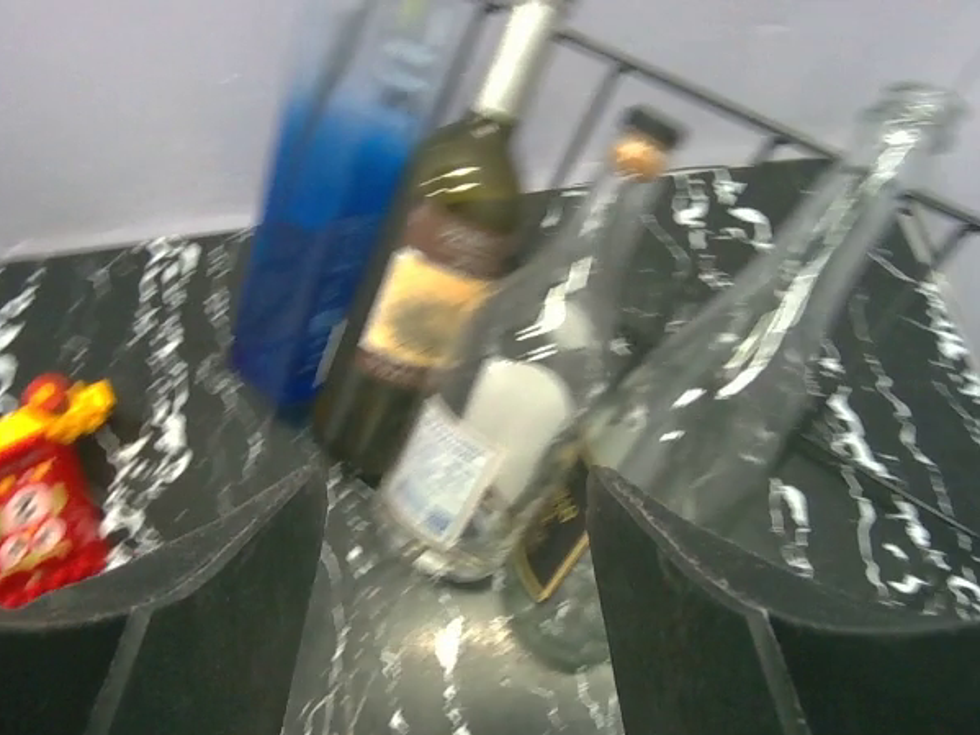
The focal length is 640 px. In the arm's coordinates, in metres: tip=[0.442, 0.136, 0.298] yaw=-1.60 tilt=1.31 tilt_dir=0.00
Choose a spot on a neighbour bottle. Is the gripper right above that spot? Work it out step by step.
Neighbour bottle: at (370, 61)
Going straight down, the gripper lands at: (498, 622)
Offset right in the image ≈ -0.055 m
Offset up in the image ≈ 0.257 m
Image right, in the arm's axes = (cos(yaw), sin(yaw)) = (cos(-1.60), sin(-1.60)) = (-0.029, -1.000)
Image up, in the arm's axes = (-sin(yaw), cos(yaw)) = (1.000, -0.029)
Move = offset right * image right + offset up * image up = -0.055 * (-0.029, -1.000) + 0.257 * (1.000, -0.029) = (0.259, 0.048) m
New position = tip + move = (0.442, 0.136) + (0.259, 0.048) = (0.701, 0.184) m
Distance to move = sqrt(0.259^2 + 0.048^2) = 0.263 m
Lined up (within 0.02 m)? 0.263 >= 0.02, so no
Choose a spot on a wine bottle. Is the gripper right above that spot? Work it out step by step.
Wine bottle: at (444, 261)
Going straight down, the gripper lands at: (498, 622)
Offset right in the image ≈ -0.019 m
Offset up in the image ≈ 0.164 m
Image right, in the arm's axes = (cos(yaw), sin(yaw)) = (cos(-1.60), sin(-1.60)) = (-0.029, -1.000)
Image up, in the arm's axes = (-sin(yaw), cos(yaw)) = (1.000, -0.029)
Move = offset right * image right + offset up * image up = -0.019 * (-0.029, -1.000) + 0.164 * (1.000, -0.029) = (0.165, 0.014) m
New position = tip + move = (0.442, 0.136) + (0.165, 0.014) = (0.607, 0.150) m
Distance to move = sqrt(0.165^2 + 0.014^2) = 0.166 m
Lined up (within 0.02 m)? 0.166 >= 0.02, so no
